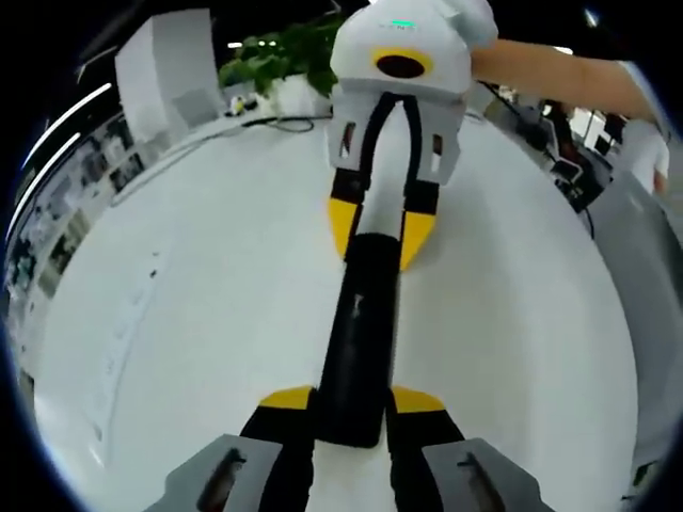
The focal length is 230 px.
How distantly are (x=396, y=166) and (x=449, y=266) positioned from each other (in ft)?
0.575

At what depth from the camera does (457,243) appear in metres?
0.191

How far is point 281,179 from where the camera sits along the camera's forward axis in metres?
0.266

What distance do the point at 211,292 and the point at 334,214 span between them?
0.122m

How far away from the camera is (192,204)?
25.4 centimetres

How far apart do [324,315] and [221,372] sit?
8.6 centimetres

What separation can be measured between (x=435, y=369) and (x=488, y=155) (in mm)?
417

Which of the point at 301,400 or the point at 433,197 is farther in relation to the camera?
the point at 433,197

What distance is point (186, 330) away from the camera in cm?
14.4

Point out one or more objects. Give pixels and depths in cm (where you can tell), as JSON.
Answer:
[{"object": "green plant", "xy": [272, 59]}, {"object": "round white table", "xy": [192, 309], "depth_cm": 15.5}]

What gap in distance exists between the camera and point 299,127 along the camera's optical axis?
0.419 metres

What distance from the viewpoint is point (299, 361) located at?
0.440 ft

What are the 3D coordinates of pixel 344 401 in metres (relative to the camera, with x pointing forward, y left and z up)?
(0.101, 0.004, -0.063)

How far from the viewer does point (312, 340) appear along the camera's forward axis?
0.142 metres

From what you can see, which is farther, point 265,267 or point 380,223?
point 380,223

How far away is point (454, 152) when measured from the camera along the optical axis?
12.3cm

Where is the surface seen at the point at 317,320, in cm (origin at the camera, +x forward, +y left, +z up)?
(15.1, 2.4, -3.0)

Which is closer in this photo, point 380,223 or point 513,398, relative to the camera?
point 513,398
